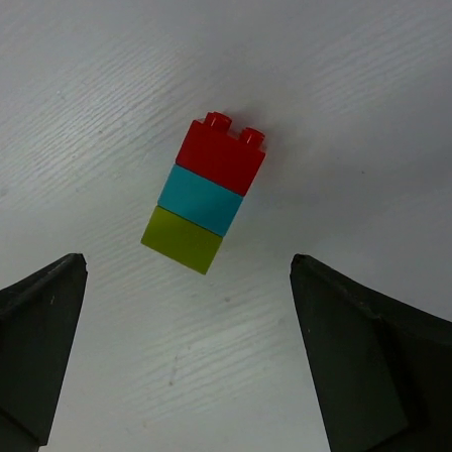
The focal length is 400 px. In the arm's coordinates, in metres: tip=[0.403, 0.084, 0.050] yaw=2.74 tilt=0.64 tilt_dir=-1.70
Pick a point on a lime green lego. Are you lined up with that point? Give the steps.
Lime green lego: at (175, 237)
Going straight down, the gripper lands at: (195, 247)
Error right in the image ≈ -0.008 m
Error up in the image ≈ 0.004 m
Image right, in the arm's axes = (cos(yaw), sin(yaw)) = (cos(2.74), sin(2.74)) = (-0.920, 0.391)
Image up, in the arm's axes = (-sin(yaw), cos(yaw)) = (-0.391, -0.920)
Move = error right × image right + error up × image up = -0.008 × (-0.920, 0.391) + 0.004 × (-0.391, -0.920) = (0.006, -0.007) m
Goal = tip + move = (0.403, 0.084) + (0.006, -0.007) = (0.409, 0.077) m
Distance to move = √(0.006² + (-0.007)²) = 0.009 m
Lined up (within 0.02 m)? 0.009 < 0.02, so yes
